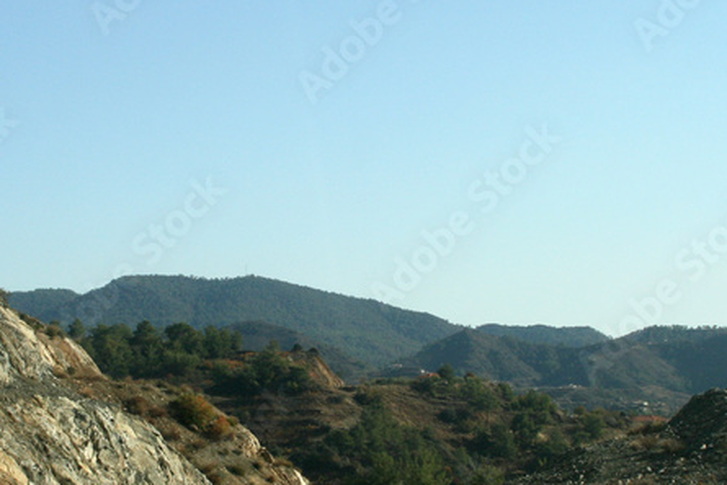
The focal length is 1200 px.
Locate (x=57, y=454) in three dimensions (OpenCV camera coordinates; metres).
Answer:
(-11.76, 8.18, 45.19)

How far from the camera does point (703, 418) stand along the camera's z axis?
139 feet

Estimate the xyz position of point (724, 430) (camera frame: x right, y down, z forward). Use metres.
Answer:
(11.72, 6.14, 39.79)

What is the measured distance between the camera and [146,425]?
55.8 metres

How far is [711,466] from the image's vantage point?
3592 centimetres

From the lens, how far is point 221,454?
218ft

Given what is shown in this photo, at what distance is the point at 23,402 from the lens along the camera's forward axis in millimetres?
46308

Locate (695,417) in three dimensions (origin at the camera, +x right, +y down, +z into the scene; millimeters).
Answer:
(11671, 6198, 43077)

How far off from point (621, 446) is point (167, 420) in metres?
31.2

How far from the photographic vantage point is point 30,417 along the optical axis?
45.7 meters

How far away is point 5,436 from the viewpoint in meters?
43.1

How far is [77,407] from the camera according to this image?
49801 millimetres

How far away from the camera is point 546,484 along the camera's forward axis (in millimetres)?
38722
